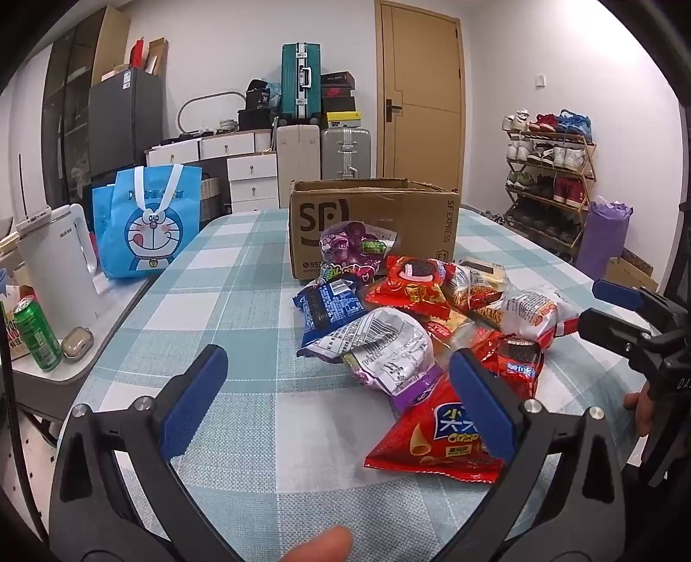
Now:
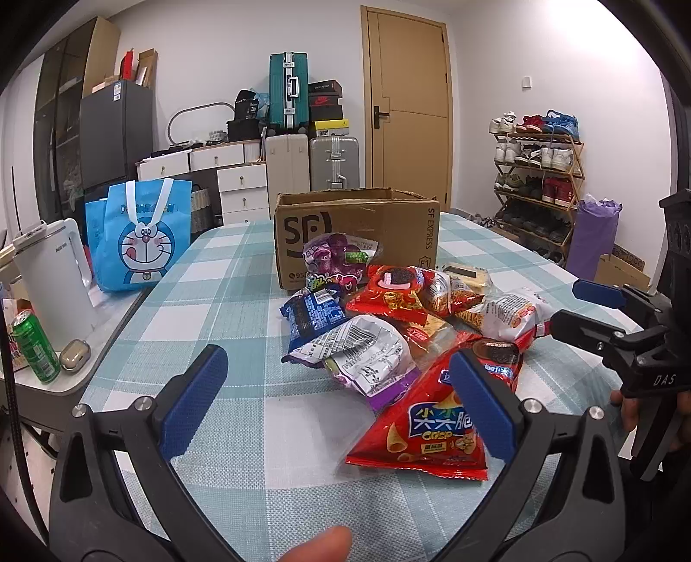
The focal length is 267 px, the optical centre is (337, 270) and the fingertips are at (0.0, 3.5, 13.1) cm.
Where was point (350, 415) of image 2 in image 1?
[367, 413]
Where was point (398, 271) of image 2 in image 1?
[419, 263]
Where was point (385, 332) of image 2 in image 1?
[408, 326]
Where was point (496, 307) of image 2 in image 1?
[516, 304]
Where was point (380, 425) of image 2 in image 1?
[403, 426]
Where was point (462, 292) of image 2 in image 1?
[481, 288]
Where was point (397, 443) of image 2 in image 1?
[421, 446]
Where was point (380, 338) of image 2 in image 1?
[403, 332]
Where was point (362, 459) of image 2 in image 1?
[382, 462]
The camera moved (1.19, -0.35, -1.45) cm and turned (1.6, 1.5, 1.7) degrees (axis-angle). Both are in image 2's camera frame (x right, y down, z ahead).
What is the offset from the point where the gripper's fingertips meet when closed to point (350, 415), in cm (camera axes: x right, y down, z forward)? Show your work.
Match in image 1: (367, 413)
Lens distortion: too large to triangulate
Depth by eye ≈ 20.2 cm
Right of the camera ≈ 1.1 cm
Down from the camera ≈ 12.2 cm
Offset = (right, down, depth) - fingertips = (1.1, 12.2, 20.2) - (0.0, 3.5, 13.1) = (1.1, 8.7, 7.1) cm
Between the fingers? no
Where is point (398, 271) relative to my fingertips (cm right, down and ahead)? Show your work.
Match in image 1: (419, 263)
Lens distortion: too large to triangulate
Depth by eye ≈ 29.1 cm
Right of the camera ≈ 6.8 cm
Down from the camera ≈ 0.1 cm
Offset = (right, down, depth) - fingertips = (6.8, 0.1, 29.1) - (0.0, 3.5, 13.1) = (6.8, -3.4, 16.0) cm
Between the fingers? no
